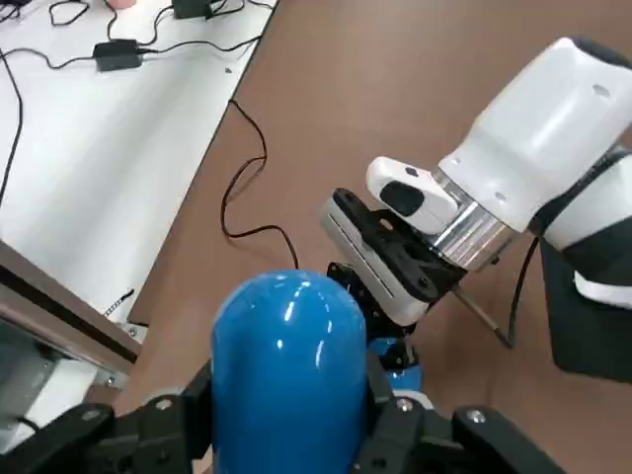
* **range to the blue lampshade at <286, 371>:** 11cm.
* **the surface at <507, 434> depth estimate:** 9cm.
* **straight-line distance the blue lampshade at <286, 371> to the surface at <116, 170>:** 63cm.
